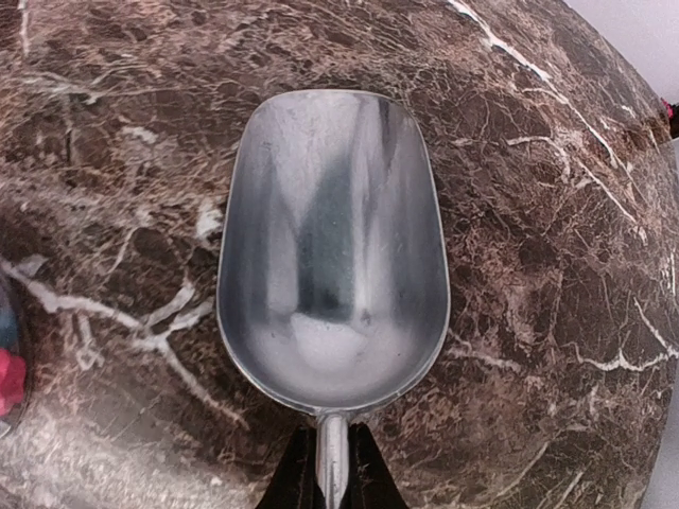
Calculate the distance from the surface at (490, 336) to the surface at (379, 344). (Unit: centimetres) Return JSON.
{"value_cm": 6.8}

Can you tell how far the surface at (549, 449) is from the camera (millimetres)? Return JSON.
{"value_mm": 159}

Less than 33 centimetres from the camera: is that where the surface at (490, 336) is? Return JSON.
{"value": true}

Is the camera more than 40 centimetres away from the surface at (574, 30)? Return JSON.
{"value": false}

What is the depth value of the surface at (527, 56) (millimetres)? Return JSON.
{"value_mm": 200}

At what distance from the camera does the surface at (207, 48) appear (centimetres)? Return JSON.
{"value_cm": 13.9}

